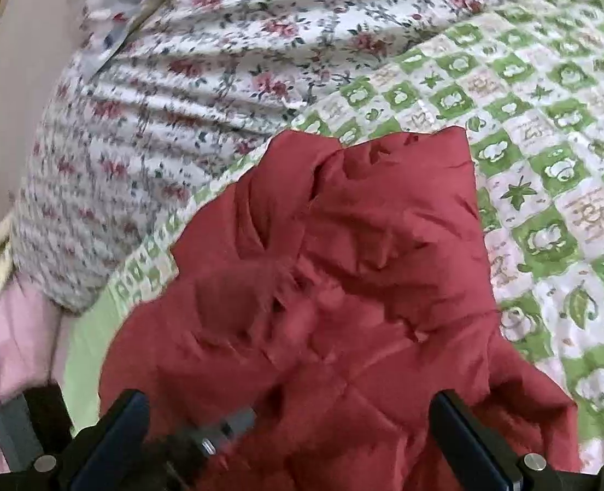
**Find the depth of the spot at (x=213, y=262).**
38.2 centimeters

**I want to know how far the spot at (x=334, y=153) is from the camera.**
31.8 centimeters

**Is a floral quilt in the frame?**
Yes

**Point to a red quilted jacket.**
(x=335, y=312)

